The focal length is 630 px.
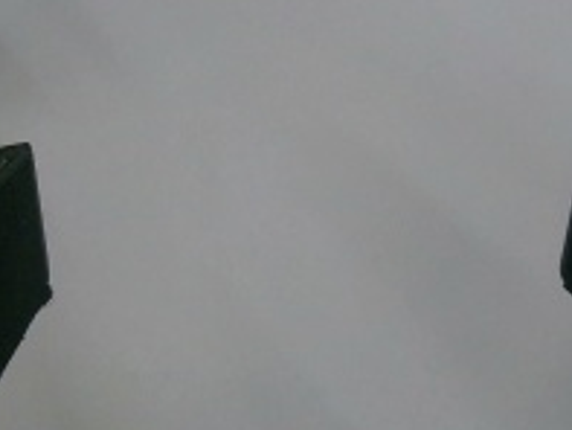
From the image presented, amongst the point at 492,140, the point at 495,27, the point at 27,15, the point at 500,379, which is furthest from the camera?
the point at 27,15

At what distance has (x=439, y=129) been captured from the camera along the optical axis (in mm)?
286

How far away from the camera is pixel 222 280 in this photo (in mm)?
263

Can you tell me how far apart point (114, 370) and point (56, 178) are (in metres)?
0.105

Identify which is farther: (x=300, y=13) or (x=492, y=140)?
(x=300, y=13)

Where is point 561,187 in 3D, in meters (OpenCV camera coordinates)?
(0.113, -0.012, 0.264)

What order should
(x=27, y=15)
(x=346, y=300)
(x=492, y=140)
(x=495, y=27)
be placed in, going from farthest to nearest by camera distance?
(x=27, y=15) > (x=495, y=27) > (x=492, y=140) > (x=346, y=300)

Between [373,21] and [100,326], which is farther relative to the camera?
[373,21]

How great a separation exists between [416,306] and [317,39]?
0.152 m

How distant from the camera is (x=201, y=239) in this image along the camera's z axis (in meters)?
0.274

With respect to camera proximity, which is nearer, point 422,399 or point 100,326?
point 422,399

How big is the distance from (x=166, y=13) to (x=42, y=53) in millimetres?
74

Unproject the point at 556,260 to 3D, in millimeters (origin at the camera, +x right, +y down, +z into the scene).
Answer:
(104, 17, 248)

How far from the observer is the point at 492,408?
22.5cm

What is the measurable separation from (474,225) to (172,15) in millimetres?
202

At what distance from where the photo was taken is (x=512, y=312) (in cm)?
24.0

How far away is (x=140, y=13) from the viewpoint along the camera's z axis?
0.354 m

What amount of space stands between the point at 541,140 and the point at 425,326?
0.100 metres

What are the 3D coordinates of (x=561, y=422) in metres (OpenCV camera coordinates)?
(0.093, 0.070, 0.219)

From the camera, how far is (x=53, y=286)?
0.896 feet

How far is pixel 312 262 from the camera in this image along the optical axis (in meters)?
0.262

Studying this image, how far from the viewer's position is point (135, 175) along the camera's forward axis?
0.973ft

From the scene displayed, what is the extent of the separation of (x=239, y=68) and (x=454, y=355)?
0.176m
